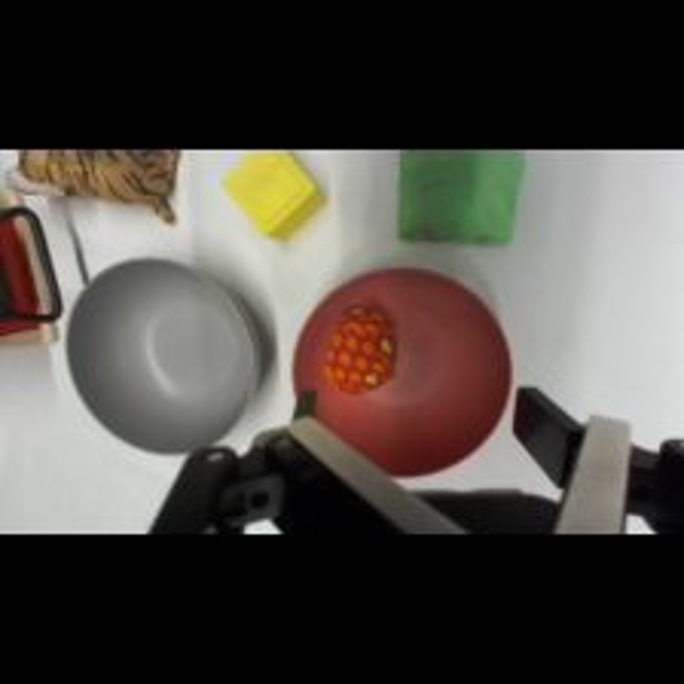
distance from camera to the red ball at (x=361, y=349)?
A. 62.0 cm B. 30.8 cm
B.
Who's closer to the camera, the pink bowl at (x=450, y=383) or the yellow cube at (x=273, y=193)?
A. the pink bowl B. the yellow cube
B.
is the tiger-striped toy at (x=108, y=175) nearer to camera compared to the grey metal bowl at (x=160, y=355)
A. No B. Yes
B.
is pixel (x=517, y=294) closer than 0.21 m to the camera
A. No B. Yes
A.
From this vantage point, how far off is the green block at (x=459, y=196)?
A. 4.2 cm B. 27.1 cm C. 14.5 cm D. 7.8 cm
B.
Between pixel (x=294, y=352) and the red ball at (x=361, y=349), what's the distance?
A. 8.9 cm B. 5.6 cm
B.
